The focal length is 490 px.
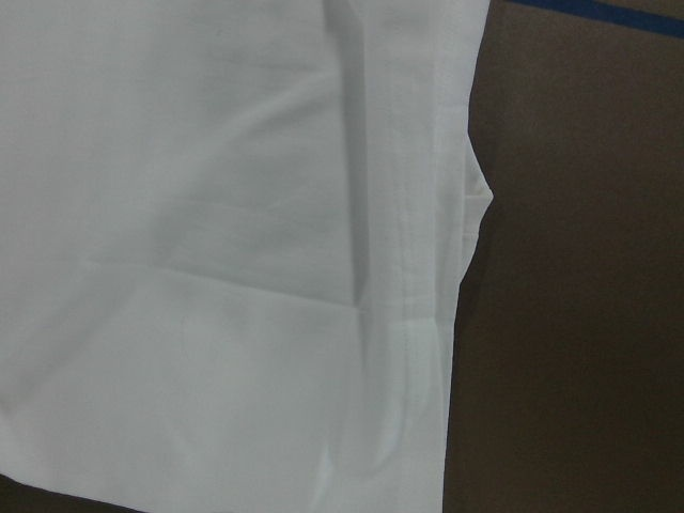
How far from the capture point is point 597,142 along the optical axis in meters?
0.269

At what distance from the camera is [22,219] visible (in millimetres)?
280

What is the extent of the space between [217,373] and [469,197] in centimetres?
16.9

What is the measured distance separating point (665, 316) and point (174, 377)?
26.8 cm

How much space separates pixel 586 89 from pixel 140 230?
0.258 meters

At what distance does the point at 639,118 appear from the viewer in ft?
0.880

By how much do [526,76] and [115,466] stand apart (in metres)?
0.313

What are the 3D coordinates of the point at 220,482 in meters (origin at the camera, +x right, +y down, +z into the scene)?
(-0.067, 0.124, 0.270)

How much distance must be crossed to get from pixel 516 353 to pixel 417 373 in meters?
0.055

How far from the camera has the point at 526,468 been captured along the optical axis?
0.263 m

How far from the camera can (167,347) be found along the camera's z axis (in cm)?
27.5

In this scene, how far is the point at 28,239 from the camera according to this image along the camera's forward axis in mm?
279

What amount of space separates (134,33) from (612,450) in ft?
1.145

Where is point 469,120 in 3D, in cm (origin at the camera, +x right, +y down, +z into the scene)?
(7.0, -7.5, 27.4)

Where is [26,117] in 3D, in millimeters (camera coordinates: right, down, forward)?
(-184, -80, 285)

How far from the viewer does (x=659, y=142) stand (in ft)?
0.876

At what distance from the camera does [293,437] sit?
26.9cm

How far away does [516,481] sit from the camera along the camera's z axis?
0.864ft
